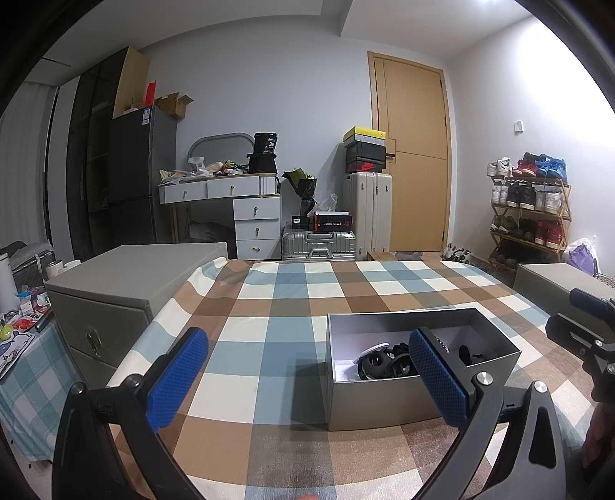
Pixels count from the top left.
the spot at pixel column 135, row 229 observed depth ... 1.55 meters
nearest to cam (the spot at pixel column 112, row 254|the spot at pixel column 200, row 209) ... the spot at pixel column 112, row 254
viewer distance to the spot at pixel column 163, row 197 ... 1.54 meters
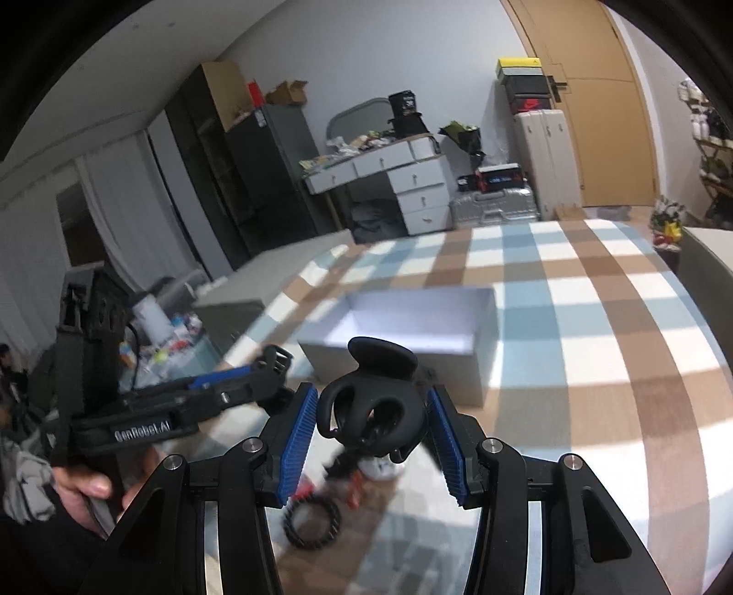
the spot at pixel column 329, row 440 observed depth ... 0.24 meters
nearest to cam (the spot at pixel column 482, row 260|the spot at pixel column 154, row 197) ... the spot at pixel column 482, row 260
viewer distance to the spot at pixel column 280, row 222 ... 2.11 meters
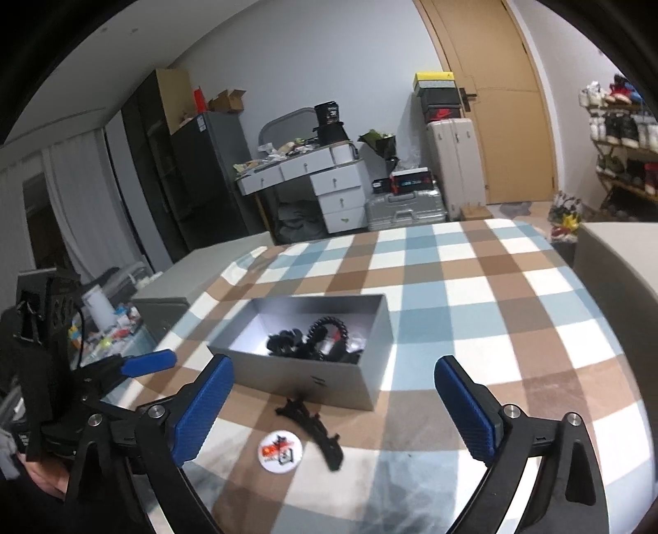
the spot at pixel column 373, row 206 observed depth ... 1.45 meters
nearest to cam (the spot at pixel column 403, row 166|the spot at pixel column 274, row 459) ... the spot at pixel column 274, row 459
viewer distance to the spot at pixel column 170, row 232 ... 2.34 meters
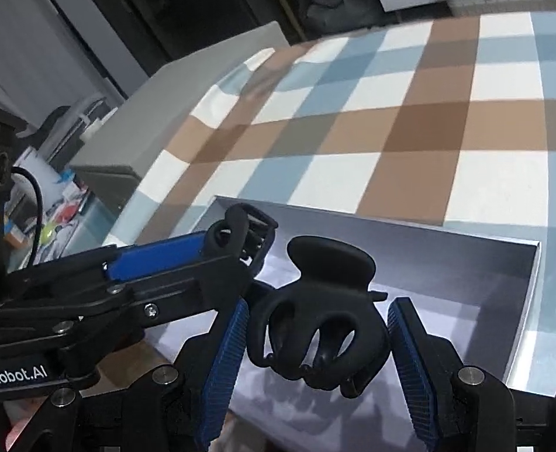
the spot at pixel column 413, row 57 observed depth ... 0.34 meters
nearest to cam (the spot at pixel column 319, row 114|the spot at pixel column 477, row 379) ... the spot at pixel column 477, row 379
viewer distance to the spot at pixel column 260, row 84 ... 0.48 meters
